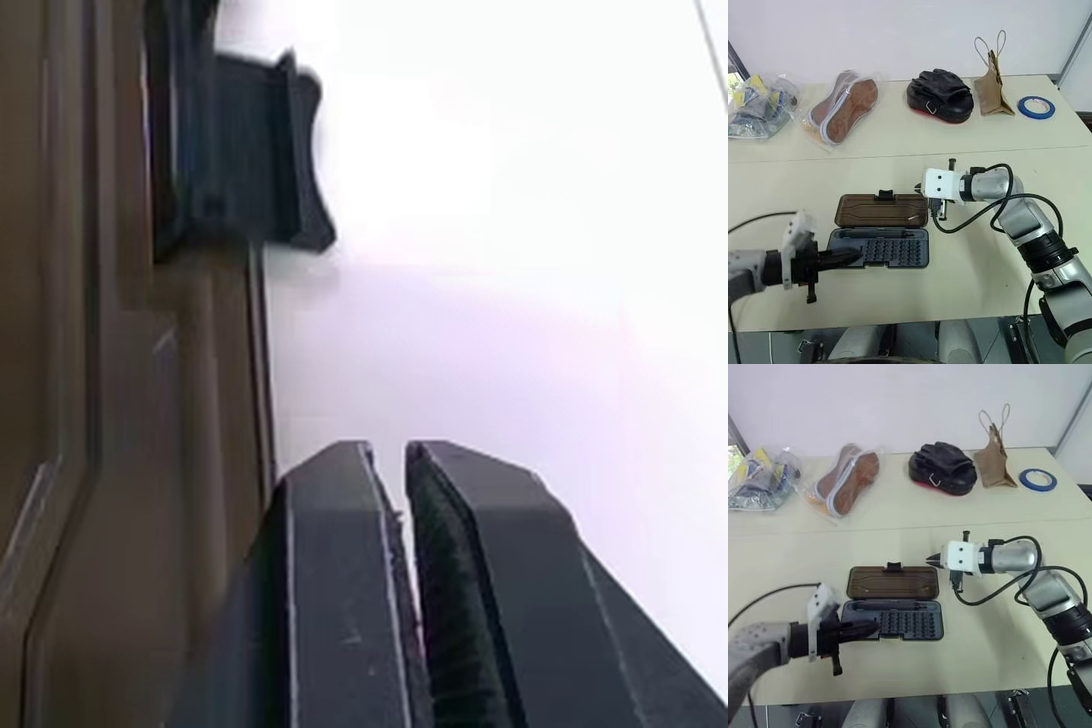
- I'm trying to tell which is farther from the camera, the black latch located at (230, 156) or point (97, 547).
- the black latch located at (230, 156)
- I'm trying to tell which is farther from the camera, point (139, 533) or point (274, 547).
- point (139, 533)
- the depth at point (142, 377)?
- roughly 16.3 cm
